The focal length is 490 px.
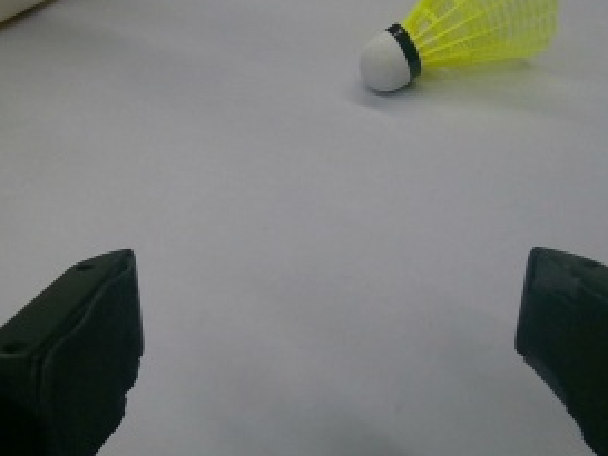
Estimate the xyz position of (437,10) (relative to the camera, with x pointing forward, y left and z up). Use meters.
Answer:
(0.222, -0.060, 0.098)

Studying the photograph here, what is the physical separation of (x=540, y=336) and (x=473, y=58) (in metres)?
0.178

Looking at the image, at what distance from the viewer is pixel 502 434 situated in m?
0.130

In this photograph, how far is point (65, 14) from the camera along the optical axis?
13.28 inches

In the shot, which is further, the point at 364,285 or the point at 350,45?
the point at 350,45

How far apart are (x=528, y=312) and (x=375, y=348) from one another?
0.212 ft

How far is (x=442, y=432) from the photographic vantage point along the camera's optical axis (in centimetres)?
13.2

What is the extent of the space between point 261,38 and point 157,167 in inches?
4.62

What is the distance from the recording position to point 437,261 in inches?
6.71

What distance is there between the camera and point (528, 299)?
0.093 meters

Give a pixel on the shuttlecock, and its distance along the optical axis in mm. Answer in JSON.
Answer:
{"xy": [462, 27], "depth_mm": 220}

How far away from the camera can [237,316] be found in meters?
0.162

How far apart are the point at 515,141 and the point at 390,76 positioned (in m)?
0.063

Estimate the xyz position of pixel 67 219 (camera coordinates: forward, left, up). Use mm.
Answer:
(201, 100, 4)

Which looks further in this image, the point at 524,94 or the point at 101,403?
the point at 524,94

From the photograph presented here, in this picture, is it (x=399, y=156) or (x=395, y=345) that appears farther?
(x=399, y=156)

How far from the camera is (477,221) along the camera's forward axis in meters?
0.181

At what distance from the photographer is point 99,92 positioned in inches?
10.43
